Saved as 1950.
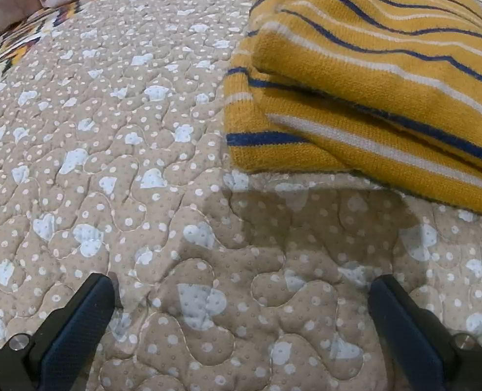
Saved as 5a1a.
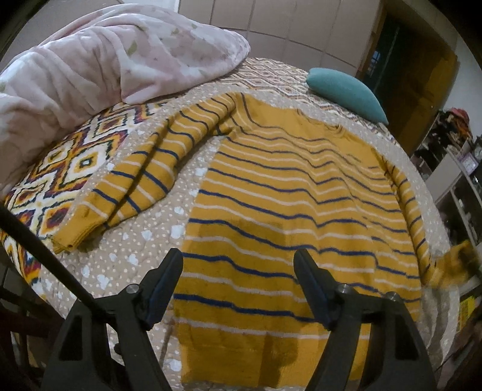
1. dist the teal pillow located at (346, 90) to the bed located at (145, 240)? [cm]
87.5 centimeters
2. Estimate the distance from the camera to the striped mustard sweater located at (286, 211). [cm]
23.0 centimeters
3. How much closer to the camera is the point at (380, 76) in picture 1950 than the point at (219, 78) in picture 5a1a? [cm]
48.8 centimeters
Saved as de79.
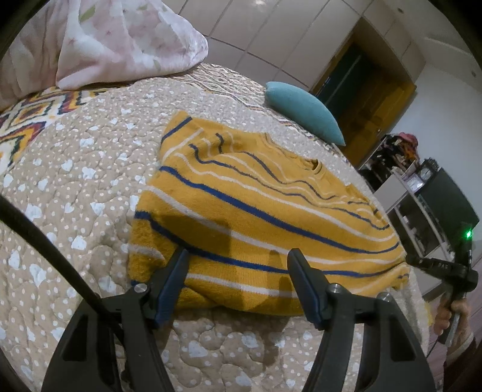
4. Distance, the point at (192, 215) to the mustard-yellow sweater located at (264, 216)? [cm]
5.2 centimeters
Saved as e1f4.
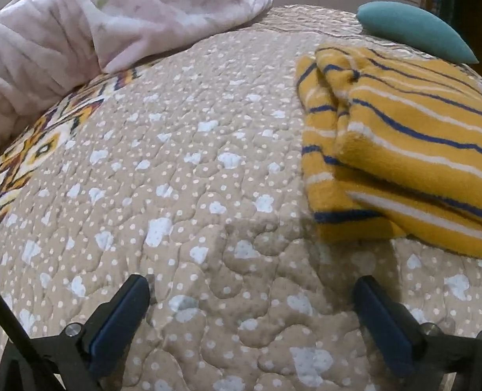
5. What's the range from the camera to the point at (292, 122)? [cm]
18.8 centimeters
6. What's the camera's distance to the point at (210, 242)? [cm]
12.0 centimeters
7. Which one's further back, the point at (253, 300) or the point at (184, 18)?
the point at (184, 18)
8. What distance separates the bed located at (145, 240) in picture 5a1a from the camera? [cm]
17.8 centimeters
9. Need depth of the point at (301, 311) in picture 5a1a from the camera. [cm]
15.0 centimeters
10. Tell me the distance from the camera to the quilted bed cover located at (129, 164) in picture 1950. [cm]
14.0 centimeters
